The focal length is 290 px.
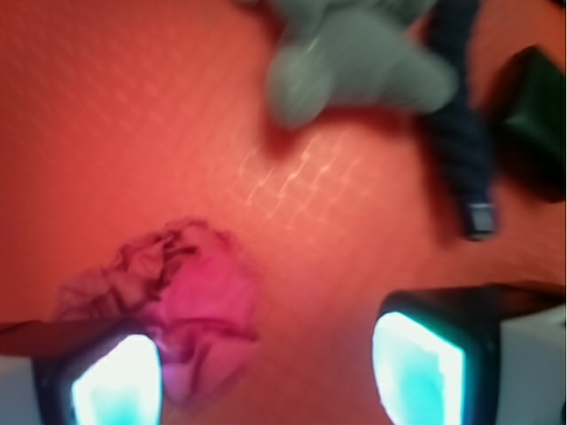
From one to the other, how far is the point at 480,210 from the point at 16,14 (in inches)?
6.93

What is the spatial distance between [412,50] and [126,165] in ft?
0.301

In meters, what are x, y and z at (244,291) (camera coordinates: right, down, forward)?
(-0.008, 0.023, 0.090)

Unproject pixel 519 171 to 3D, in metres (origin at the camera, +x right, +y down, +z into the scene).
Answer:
(0.090, -0.016, 0.098)

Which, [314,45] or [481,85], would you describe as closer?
[314,45]

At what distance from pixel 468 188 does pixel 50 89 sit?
0.140 metres

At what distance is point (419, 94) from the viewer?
0.079 m

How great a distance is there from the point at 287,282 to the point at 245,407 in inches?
1.66

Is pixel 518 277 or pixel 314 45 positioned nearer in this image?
pixel 314 45

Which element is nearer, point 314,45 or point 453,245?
point 314,45

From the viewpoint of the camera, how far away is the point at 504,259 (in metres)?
0.097

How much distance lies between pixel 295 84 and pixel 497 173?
0.081 m

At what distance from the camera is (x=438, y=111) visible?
8.9cm

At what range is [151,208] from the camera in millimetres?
93

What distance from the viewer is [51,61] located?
0.308ft

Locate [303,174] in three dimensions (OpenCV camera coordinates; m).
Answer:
(0.011, -0.014, 0.096)

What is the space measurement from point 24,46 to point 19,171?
0.047 metres

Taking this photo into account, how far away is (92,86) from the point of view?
0.094 m

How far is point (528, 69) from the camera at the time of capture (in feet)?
0.288

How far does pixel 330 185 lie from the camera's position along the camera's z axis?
0.096m

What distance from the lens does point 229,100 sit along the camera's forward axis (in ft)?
0.314
